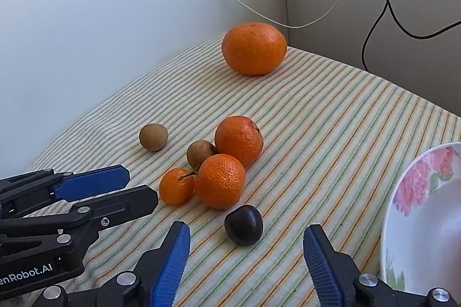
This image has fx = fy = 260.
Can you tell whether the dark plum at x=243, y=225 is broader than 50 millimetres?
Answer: no
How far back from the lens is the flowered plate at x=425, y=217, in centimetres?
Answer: Depth: 13.1 centimetres.
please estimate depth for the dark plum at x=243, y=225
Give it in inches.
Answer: Close to 6.0 inches.
